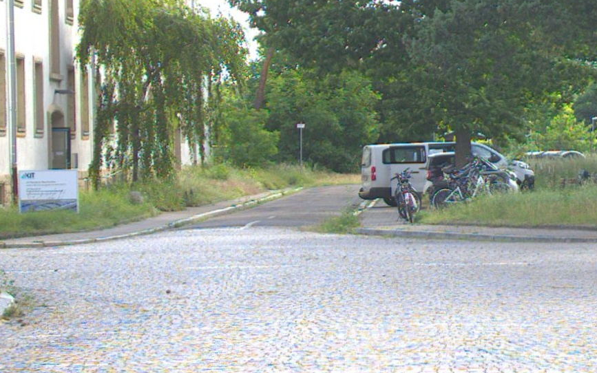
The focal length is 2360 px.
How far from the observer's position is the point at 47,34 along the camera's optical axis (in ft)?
213

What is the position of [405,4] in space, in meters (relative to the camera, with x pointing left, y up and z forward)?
(-2.70, 4.57, 59.54)

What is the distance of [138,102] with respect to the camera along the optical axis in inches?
2850

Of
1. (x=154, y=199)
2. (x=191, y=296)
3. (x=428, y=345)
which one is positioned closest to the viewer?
(x=428, y=345)

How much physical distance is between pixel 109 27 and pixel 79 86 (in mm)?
2467

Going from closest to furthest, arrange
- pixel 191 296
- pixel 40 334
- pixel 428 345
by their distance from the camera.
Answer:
pixel 428 345, pixel 40 334, pixel 191 296

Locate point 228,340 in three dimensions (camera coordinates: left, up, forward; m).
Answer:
(0.57, -1.24, 19.24)

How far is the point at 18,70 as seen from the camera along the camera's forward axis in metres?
60.6

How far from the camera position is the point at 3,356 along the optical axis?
18.8 meters

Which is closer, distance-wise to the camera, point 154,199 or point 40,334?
point 40,334

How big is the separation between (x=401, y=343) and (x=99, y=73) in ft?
185

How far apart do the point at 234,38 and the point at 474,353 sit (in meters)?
54.4

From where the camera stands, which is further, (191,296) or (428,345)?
(191,296)

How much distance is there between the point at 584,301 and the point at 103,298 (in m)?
5.38

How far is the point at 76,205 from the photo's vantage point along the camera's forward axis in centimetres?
5247

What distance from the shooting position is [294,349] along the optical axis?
60.0 feet

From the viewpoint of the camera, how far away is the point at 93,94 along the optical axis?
73155 millimetres

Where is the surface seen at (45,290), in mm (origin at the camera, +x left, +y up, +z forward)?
(2889, -1191, 27222)

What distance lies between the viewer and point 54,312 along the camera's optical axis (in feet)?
76.3

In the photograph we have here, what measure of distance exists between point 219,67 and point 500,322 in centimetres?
5102

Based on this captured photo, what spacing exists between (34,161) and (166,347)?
145 ft

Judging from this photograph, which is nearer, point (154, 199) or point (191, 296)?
point (191, 296)

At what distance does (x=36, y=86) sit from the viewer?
2458 inches
